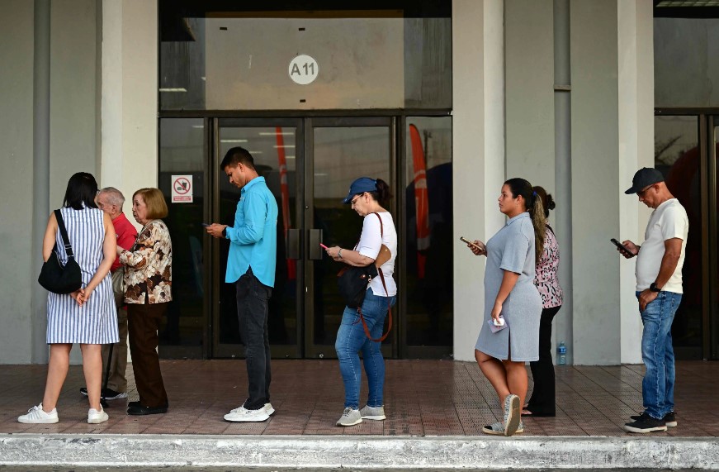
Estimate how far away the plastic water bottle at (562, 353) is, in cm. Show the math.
Edge pixels: (561, 341), (561, 365)
Actual size ≈ 25.1 cm
Apparent size = 365 - 341 = 24 px
Focal length ≈ 960 px
Depth = focal length * actual size / apparent size = 960 * 25.1 / 24 = 1004.0 cm
